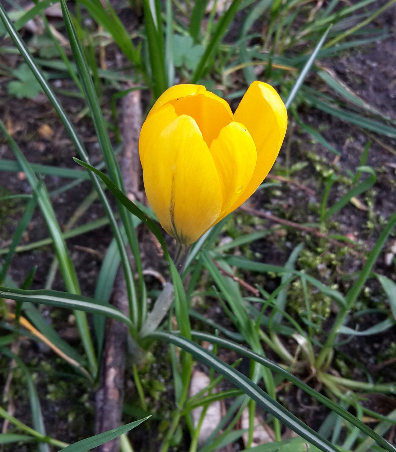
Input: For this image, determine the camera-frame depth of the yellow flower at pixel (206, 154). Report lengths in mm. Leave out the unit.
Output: 107
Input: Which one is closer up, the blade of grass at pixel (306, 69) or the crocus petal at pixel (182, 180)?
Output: crocus petal
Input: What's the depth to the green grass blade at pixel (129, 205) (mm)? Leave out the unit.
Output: 116
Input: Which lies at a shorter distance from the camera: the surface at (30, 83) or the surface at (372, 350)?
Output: surface at (372, 350)
